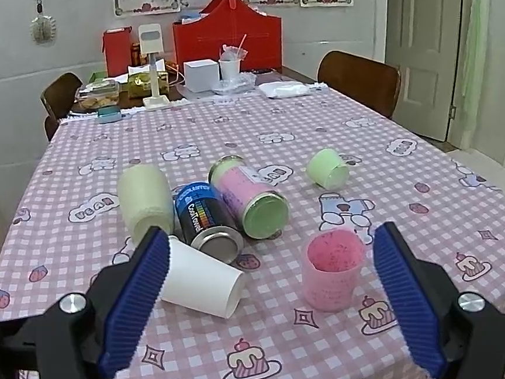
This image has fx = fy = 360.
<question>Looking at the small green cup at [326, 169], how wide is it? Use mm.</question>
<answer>about 69 mm</answer>
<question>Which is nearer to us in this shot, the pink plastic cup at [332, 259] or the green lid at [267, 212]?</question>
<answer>the pink plastic cup</answer>
